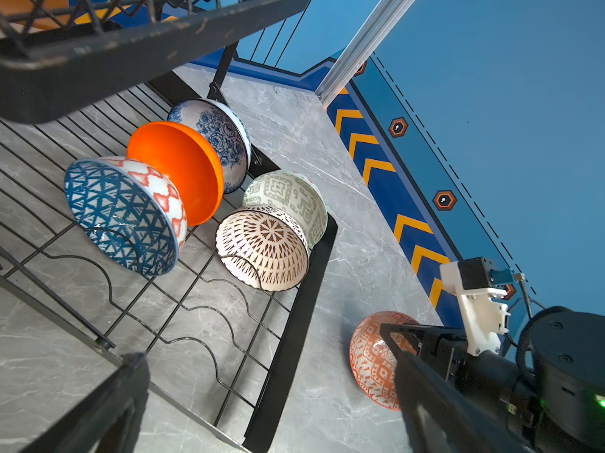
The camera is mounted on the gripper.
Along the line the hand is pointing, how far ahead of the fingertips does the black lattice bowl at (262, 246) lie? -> 23.3 cm
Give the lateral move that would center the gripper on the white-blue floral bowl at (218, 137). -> left: 7.3 cm
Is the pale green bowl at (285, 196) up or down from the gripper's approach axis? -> down
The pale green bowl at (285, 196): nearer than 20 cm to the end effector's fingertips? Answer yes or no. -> no
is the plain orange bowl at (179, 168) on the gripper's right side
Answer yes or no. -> no
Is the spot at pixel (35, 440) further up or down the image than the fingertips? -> down
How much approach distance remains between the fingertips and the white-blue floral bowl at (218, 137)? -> 31.0 cm
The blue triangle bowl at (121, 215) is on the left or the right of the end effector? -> left
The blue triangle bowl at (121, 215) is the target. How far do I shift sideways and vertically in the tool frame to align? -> left: 16.1 cm, down: 2.9 cm
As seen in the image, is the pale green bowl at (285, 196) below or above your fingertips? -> above
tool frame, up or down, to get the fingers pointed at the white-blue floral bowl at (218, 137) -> up
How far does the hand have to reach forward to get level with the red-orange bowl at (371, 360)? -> 17.3 cm
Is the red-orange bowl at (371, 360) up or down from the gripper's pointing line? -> down
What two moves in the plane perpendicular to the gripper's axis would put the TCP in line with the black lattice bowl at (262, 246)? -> left: 1.3 cm, down: 9.4 cm
